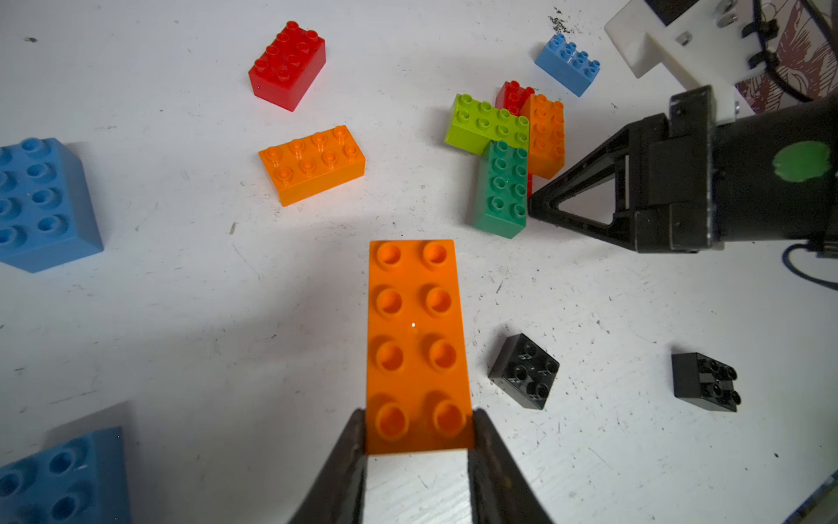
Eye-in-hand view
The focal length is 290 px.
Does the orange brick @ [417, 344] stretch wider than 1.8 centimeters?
Yes.

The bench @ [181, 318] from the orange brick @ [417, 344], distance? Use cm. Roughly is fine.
Approximately 15 centimeters.

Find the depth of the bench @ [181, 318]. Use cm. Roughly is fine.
Approximately 17 centimeters.

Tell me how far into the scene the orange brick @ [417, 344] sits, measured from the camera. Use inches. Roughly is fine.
Approximately 4 inches.

